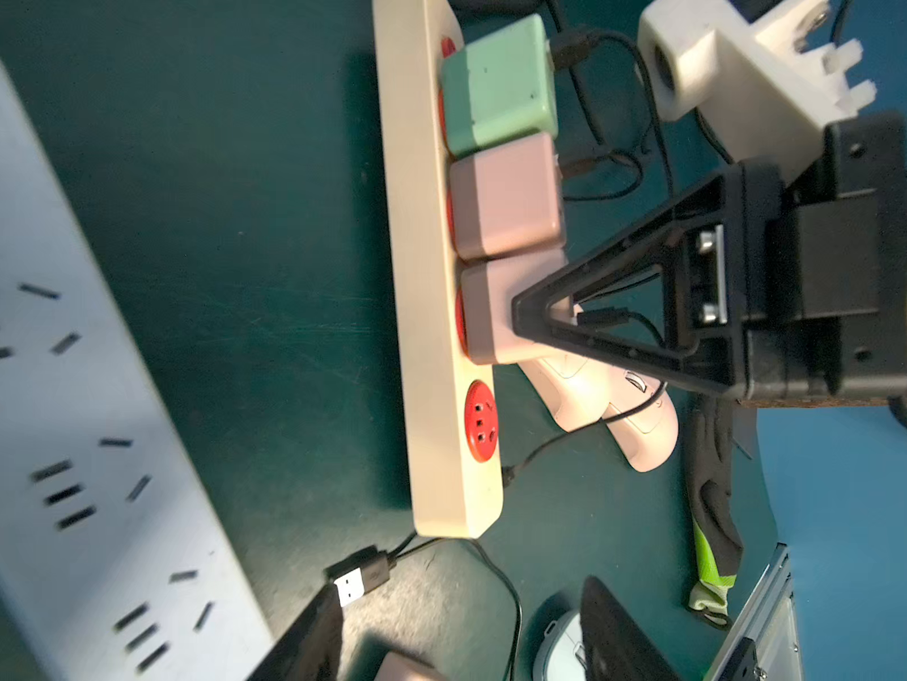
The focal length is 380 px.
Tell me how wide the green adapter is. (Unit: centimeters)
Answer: ~4.5 cm
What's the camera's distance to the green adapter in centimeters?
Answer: ~15.1 cm
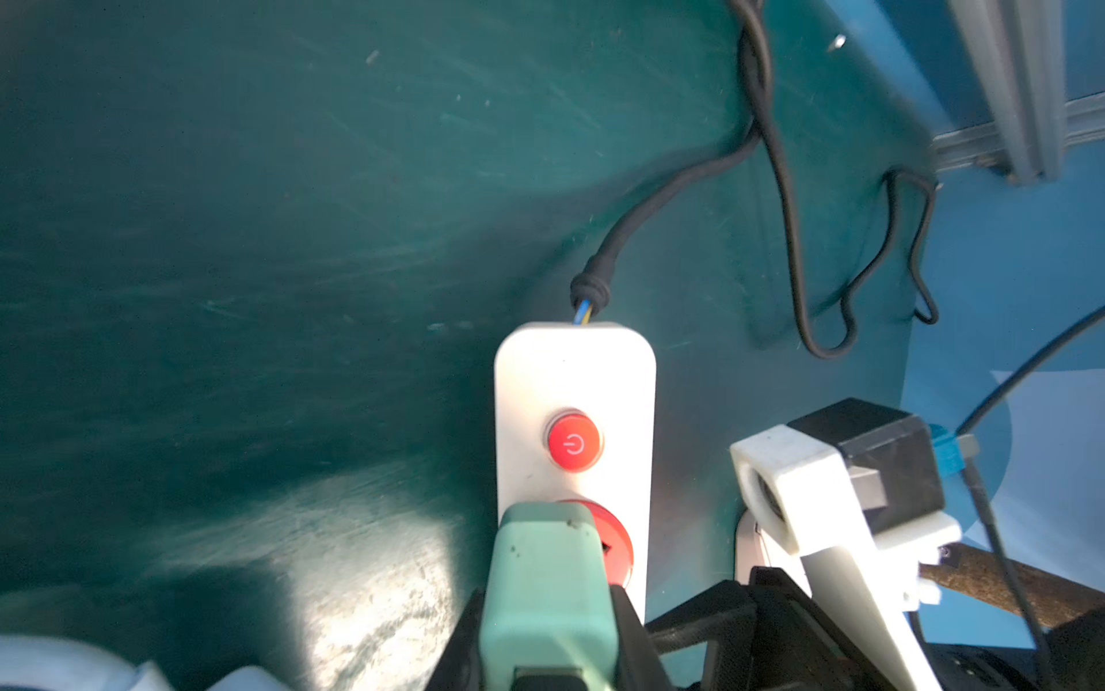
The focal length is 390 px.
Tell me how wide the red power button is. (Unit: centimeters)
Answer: ~1.5 cm
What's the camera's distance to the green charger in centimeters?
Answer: ~8.3 cm
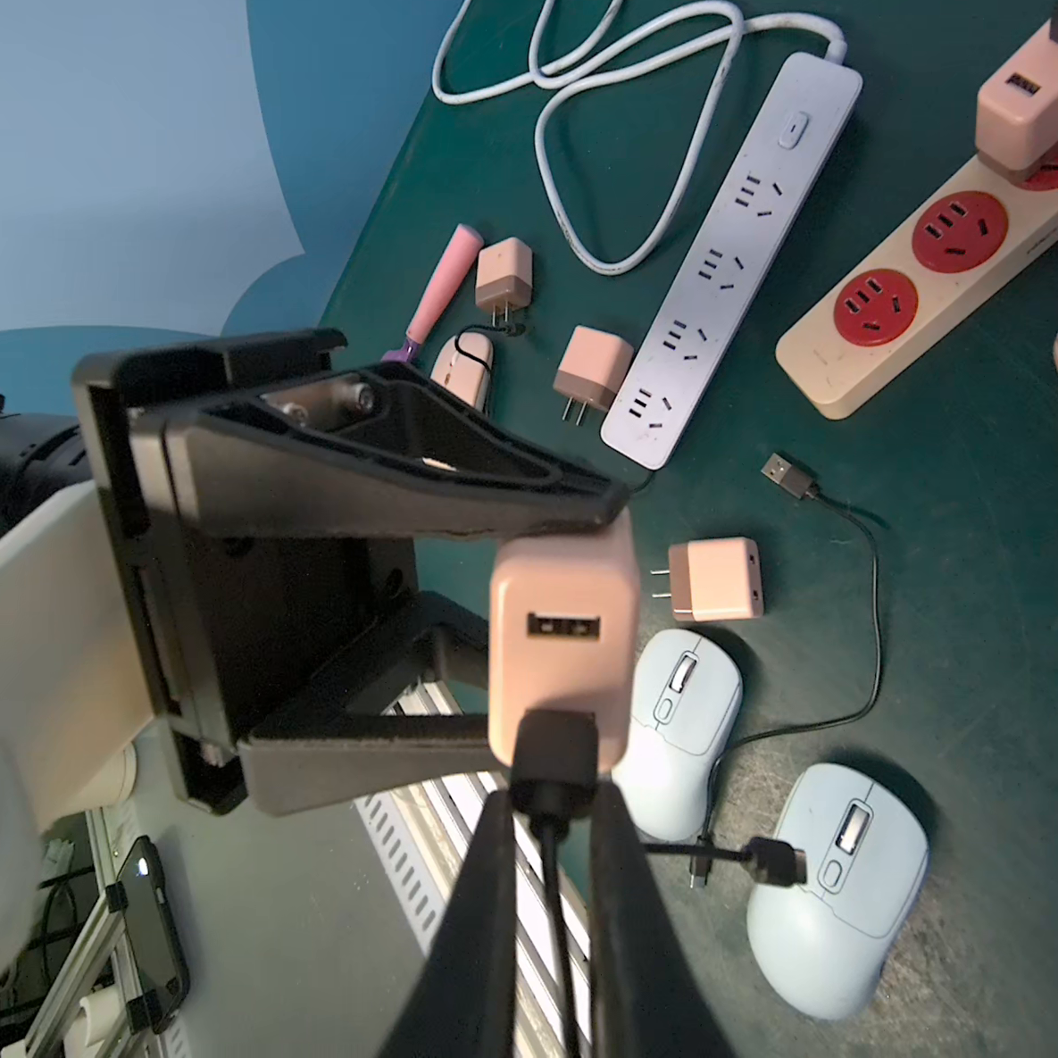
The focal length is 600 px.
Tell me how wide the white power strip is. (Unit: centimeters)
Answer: ~4.5 cm
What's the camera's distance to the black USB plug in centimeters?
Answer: ~9.1 cm
